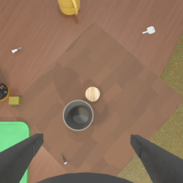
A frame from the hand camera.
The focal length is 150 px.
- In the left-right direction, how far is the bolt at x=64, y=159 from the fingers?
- left: 7.6 centimetres
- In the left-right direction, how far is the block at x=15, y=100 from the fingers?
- left: 24.3 centimetres
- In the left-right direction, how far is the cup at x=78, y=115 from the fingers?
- left: 3.2 centimetres
